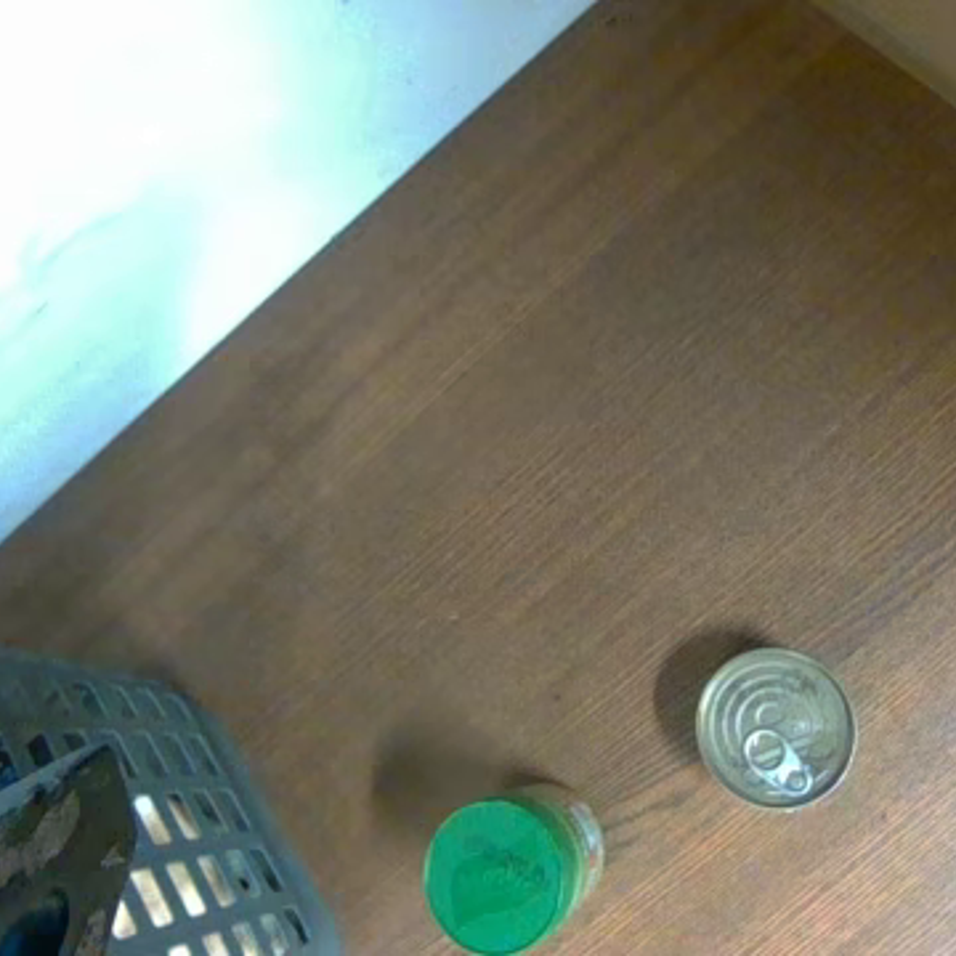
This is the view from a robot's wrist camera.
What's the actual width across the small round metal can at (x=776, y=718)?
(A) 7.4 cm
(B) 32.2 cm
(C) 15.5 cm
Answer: A
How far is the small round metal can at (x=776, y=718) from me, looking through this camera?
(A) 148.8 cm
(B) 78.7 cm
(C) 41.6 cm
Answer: C
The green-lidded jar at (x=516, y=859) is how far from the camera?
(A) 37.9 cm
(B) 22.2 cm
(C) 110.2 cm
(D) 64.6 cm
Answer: A
